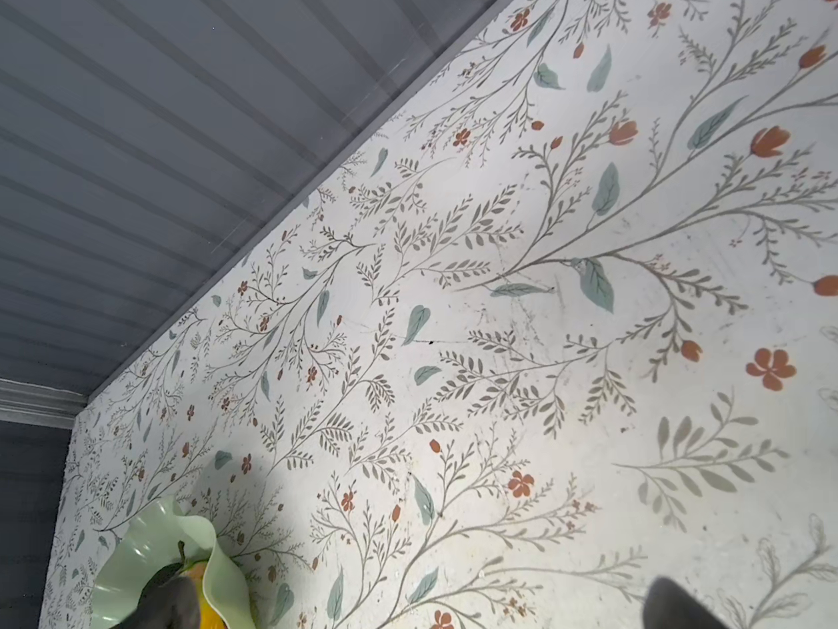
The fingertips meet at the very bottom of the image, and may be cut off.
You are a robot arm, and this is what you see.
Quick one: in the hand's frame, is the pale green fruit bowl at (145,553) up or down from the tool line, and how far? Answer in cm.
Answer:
Down 25cm.
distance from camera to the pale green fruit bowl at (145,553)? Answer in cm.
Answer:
40cm.
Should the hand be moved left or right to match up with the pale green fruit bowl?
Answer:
Left.
